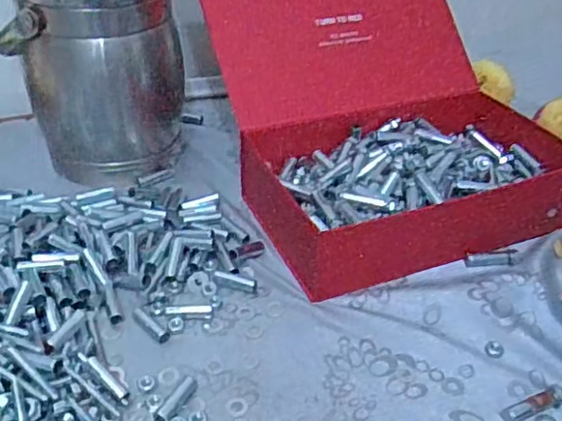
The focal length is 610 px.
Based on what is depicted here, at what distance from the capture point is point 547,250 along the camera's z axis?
0.581 metres

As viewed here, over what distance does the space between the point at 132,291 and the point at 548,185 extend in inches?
15.30

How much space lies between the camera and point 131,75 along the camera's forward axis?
2.040ft

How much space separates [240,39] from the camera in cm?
64.0

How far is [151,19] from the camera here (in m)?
0.606

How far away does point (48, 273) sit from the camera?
1.659 ft

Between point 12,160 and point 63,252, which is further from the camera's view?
point 12,160

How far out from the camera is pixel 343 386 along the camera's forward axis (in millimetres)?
451

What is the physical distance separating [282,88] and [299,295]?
0.234 metres

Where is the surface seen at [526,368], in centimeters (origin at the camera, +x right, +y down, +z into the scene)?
(19.3, 12.4, 46.8)

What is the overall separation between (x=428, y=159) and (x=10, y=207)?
0.412 meters

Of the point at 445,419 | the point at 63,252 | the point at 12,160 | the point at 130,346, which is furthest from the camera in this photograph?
the point at 12,160

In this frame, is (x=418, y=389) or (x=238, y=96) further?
(x=238, y=96)

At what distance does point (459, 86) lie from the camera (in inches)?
26.65

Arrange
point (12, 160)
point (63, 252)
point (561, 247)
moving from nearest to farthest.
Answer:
point (63, 252) < point (561, 247) < point (12, 160)

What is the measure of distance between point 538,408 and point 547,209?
0.217 meters

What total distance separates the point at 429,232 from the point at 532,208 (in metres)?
0.102

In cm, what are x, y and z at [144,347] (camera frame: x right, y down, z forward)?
(-10.7, 10.8, 47.5)

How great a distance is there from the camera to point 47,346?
441 millimetres

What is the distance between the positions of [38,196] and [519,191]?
0.470m

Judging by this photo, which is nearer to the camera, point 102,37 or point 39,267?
point 39,267

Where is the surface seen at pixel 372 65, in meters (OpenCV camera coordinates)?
(0.102, -0.160, 0.673)

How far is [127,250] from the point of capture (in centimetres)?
53.8
